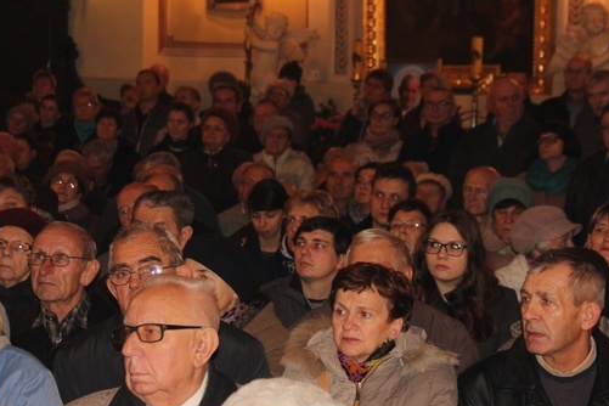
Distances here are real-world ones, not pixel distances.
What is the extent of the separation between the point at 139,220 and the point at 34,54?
11.7m

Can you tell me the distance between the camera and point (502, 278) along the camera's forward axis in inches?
241

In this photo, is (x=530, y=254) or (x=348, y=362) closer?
(x=348, y=362)

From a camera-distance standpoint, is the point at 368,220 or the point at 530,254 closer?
the point at 530,254

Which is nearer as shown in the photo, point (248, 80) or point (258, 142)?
point (258, 142)

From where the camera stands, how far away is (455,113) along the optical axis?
1036cm

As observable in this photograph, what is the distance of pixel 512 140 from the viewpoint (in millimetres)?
9468

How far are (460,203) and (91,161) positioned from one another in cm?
299

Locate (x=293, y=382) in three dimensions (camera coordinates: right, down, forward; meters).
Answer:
(-0.03, 0.45, 3.06)

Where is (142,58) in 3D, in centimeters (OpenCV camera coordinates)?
(-235, -210, 1753)

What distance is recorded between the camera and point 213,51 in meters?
17.7

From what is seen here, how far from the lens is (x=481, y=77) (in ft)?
54.0

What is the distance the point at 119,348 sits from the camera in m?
3.87

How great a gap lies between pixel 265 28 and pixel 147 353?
13.3 meters

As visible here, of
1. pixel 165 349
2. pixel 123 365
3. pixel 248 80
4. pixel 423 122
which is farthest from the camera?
pixel 248 80

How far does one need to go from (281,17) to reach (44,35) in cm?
347

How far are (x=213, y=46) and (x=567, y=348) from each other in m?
13.9

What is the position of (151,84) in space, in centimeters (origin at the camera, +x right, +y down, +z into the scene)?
(-157, -121, 1232)

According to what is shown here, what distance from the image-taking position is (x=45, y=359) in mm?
4983

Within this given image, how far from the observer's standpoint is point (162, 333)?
3.57m

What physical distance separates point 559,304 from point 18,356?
1895mm

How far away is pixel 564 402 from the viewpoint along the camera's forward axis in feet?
14.1

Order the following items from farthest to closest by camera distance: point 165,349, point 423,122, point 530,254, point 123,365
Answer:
1. point 423,122
2. point 530,254
3. point 123,365
4. point 165,349
